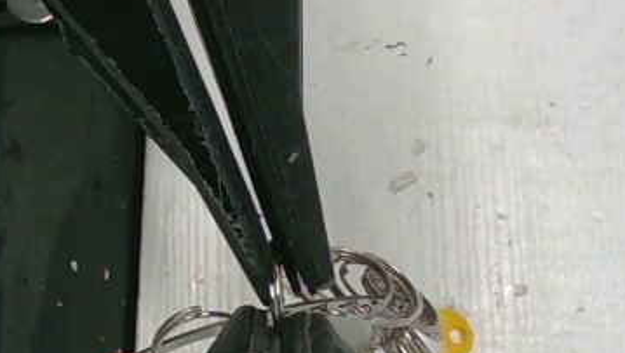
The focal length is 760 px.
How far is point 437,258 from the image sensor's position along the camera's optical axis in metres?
0.299

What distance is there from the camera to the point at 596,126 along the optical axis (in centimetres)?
31.2

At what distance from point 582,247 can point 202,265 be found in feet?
0.493

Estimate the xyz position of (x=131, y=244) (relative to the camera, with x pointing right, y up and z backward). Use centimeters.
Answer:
(-7.5, -2.8, -31.2)

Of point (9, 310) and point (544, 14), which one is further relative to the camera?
point (544, 14)

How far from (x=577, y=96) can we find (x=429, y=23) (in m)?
0.069

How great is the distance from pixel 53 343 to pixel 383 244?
13.9 cm

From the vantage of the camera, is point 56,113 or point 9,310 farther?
point 56,113

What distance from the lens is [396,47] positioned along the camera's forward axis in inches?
13.05

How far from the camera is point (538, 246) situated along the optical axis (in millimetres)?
297

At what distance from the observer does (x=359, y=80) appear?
328 millimetres

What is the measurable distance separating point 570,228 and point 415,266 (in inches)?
2.46

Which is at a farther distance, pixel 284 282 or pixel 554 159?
pixel 554 159

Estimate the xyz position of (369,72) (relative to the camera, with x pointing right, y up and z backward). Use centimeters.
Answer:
(2.4, 4.4, -32.8)

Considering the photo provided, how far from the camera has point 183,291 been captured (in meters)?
0.302

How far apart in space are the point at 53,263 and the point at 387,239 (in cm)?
13.8

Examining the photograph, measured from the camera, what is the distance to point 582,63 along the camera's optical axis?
32.2cm

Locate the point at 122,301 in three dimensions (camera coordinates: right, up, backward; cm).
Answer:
(-7.7, -5.1, -30.3)

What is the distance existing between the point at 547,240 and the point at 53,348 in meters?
0.202

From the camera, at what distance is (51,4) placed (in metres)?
0.112

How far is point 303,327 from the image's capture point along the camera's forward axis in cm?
13.0

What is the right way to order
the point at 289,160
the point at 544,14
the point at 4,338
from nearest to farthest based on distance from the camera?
1. the point at 289,160
2. the point at 4,338
3. the point at 544,14

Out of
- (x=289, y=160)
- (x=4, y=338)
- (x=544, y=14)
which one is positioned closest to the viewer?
(x=289, y=160)
